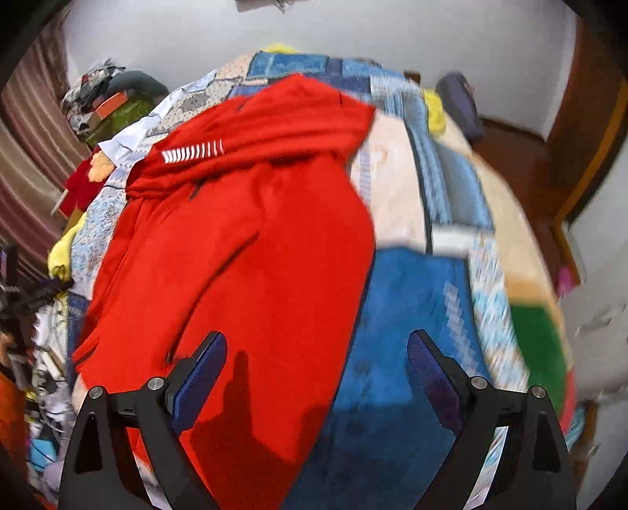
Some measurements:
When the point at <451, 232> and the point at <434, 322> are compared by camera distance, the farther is the point at <451, 232>.
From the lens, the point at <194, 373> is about 3in away.
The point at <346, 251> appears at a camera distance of 7in.
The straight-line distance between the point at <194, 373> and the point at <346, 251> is 6in.
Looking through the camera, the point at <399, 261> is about 8in away.
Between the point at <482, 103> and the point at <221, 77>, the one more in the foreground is the point at <221, 77>.
